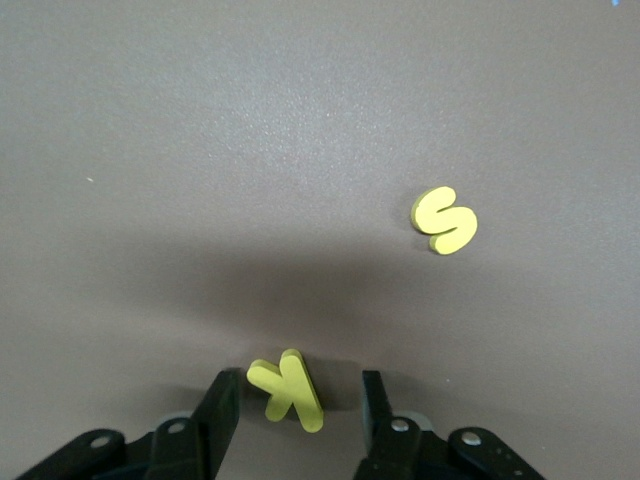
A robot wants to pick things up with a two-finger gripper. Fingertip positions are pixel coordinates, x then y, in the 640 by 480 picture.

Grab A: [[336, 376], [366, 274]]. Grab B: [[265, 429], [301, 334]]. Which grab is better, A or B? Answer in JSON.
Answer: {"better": "B", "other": "misses"}

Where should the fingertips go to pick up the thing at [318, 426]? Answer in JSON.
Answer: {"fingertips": [[279, 447], [308, 321]]}

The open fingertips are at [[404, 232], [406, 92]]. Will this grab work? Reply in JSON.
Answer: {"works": false, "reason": "slips"}

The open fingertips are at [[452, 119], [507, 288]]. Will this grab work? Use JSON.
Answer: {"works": false, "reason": "slips"}

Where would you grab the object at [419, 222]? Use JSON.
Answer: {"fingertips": [[399, 255], [481, 183]]}

